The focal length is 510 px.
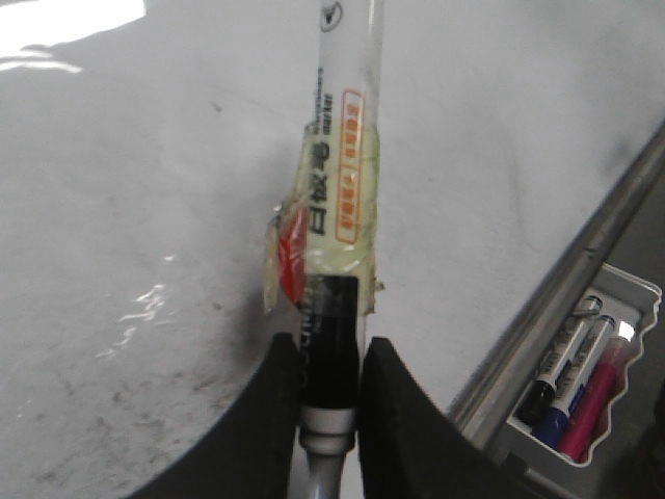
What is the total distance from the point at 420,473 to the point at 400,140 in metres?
0.155

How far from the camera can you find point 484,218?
0.224 m

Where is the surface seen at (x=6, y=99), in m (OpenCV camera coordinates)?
(-0.081, -0.032, 0.128)

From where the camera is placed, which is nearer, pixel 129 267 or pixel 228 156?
pixel 129 267

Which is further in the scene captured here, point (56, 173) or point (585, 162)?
point (585, 162)

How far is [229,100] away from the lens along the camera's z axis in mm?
164

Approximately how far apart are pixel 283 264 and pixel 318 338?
0.023 m

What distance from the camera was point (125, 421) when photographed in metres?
0.126

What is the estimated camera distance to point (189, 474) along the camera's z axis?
0.212ft

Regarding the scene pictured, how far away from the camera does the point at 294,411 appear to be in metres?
0.091

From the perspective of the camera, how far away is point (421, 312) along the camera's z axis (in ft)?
0.621

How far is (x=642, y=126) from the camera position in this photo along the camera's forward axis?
34.7 cm

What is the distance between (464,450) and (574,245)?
21.4 centimetres

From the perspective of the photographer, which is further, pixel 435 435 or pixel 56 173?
pixel 56 173

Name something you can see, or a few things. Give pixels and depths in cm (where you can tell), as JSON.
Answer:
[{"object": "tray", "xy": [608, 344]}, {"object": "marker", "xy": [338, 197], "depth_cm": 11.0}]

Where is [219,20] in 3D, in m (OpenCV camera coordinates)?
(-0.037, -0.068, 0.169)

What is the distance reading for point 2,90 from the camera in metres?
0.127

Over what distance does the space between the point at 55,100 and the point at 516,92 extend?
214mm
